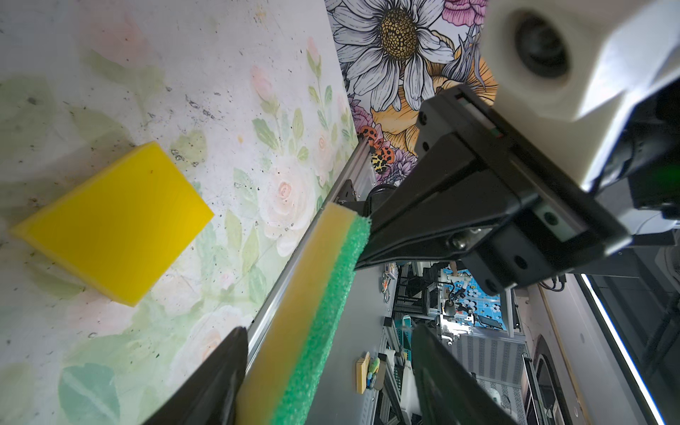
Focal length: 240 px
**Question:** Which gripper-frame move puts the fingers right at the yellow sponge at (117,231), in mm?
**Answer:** 139 mm to the left, 5 mm up, 68 mm forward

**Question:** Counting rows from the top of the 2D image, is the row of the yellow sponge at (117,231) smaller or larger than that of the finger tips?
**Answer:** smaller

